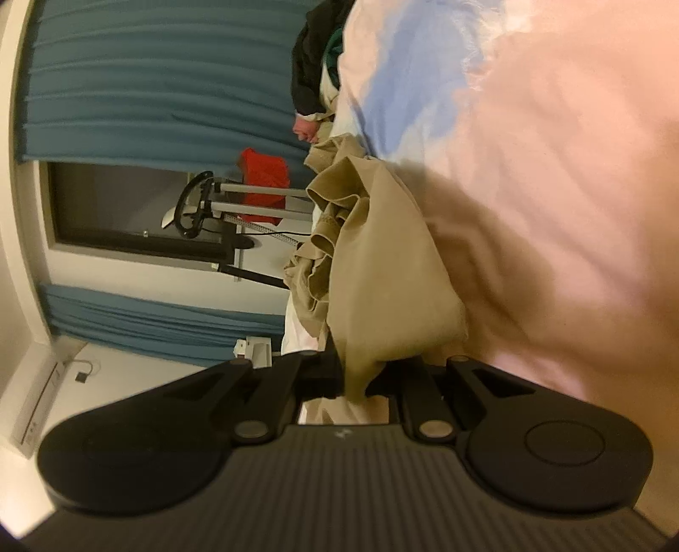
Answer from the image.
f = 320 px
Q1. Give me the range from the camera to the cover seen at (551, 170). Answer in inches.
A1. 4.9

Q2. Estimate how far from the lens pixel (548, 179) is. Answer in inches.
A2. 5.0

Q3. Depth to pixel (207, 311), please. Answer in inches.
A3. 76.1

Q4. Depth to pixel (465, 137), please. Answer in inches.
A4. 8.0

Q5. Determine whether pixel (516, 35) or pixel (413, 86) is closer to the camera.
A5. pixel (516, 35)

